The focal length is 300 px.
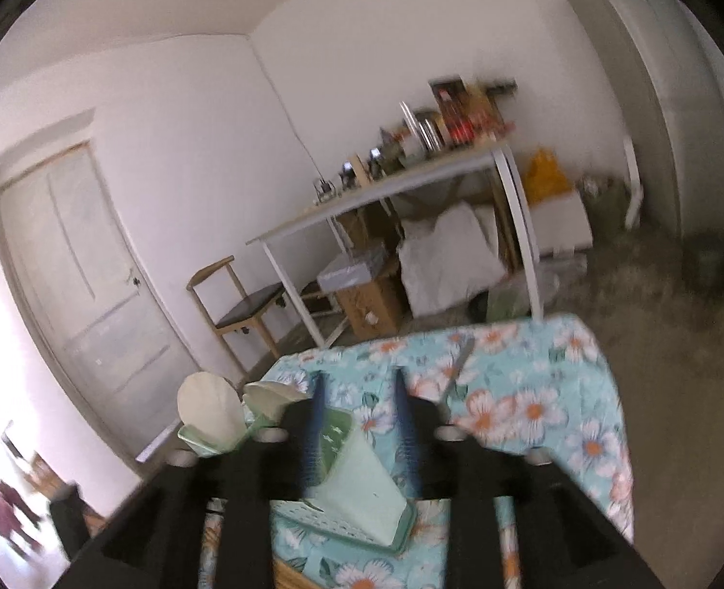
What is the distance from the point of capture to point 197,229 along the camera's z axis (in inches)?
66.10

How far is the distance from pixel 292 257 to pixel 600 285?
6.527ft

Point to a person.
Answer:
(3, 508)

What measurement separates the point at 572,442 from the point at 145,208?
2.069 m

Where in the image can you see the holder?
(360, 490)

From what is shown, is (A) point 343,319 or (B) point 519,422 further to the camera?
(A) point 343,319

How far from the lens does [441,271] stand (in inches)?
55.35

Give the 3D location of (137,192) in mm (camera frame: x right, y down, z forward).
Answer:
(-1387, -655, 1388)

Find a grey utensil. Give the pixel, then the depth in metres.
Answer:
[465, 348], 0.340 metres

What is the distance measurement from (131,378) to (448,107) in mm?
2212

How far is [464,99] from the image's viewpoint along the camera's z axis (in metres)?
1.356

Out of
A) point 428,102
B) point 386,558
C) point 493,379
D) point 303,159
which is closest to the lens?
point 386,558

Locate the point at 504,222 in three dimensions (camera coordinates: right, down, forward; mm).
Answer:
(722, -367, 1358)

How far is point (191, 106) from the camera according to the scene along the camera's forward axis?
1.635m

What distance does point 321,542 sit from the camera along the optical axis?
0.195m

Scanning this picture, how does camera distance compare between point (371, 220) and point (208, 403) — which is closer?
point (208, 403)

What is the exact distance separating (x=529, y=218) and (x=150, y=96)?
2534 millimetres

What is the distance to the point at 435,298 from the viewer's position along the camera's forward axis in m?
1.450

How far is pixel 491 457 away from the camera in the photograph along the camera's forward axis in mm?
66

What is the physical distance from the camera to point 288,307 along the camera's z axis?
6.883 ft
